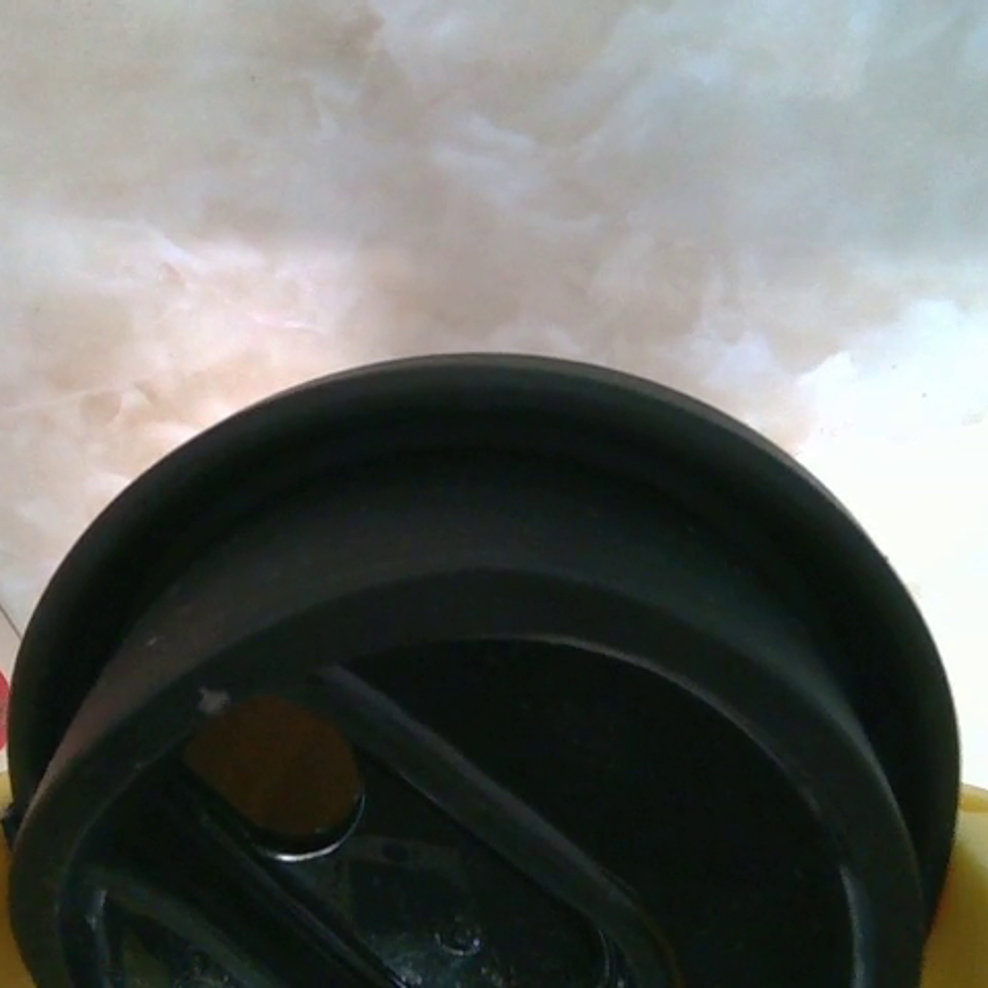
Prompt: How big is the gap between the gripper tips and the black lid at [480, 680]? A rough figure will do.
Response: 4 cm.

